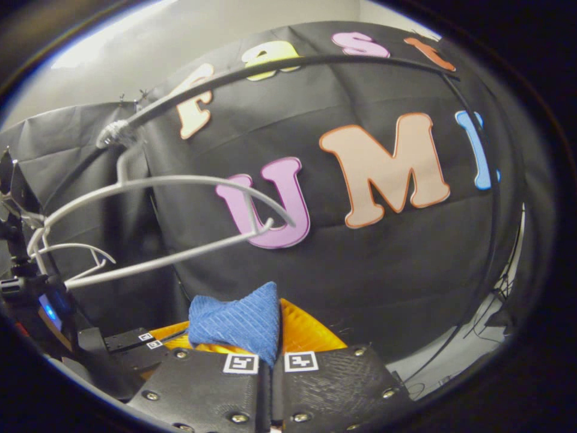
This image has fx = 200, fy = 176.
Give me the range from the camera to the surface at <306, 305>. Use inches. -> 24.6
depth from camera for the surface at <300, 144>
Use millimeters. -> 511
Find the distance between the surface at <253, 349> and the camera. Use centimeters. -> 7.1
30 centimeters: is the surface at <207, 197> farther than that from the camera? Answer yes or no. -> Yes.
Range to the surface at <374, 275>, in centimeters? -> 55.0
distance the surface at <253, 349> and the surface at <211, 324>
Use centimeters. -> 3.2
